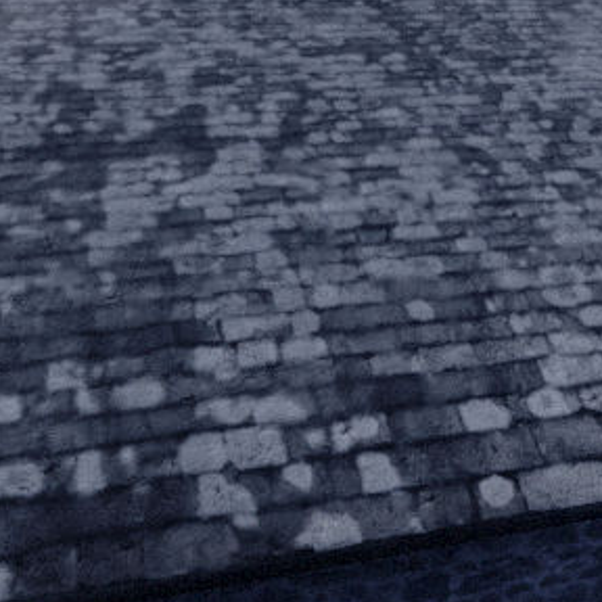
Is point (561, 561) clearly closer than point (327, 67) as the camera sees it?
Yes

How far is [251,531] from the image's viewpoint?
3.99m

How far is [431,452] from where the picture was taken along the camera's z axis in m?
4.43

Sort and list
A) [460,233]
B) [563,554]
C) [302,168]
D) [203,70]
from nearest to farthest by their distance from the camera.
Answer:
[563,554] < [460,233] < [302,168] < [203,70]

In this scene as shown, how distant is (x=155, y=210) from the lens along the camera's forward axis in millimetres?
5805

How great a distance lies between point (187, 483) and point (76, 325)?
1501mm

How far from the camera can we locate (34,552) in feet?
12.7

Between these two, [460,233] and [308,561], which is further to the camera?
[460,233]

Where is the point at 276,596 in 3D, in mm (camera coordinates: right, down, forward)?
(-163, 1938, 4119)

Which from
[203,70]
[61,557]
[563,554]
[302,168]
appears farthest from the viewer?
[203,70]

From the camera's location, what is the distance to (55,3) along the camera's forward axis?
786 cm

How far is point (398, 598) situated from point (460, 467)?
1.01 meters

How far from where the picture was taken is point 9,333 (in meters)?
4.90

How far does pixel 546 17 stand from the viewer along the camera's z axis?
8.27m

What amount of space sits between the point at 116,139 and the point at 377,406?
344cm

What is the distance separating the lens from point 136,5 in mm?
7924

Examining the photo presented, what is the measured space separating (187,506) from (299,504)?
706mm

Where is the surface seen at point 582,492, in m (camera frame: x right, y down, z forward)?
(1.92, 1.30, 4.25)

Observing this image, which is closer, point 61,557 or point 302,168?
point 61,557

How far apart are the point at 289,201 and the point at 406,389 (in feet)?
6.67

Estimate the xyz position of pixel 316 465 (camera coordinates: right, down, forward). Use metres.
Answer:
(0.11, 1.10, 4.33)

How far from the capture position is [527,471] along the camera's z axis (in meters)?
4.35

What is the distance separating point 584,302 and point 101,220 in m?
3.93
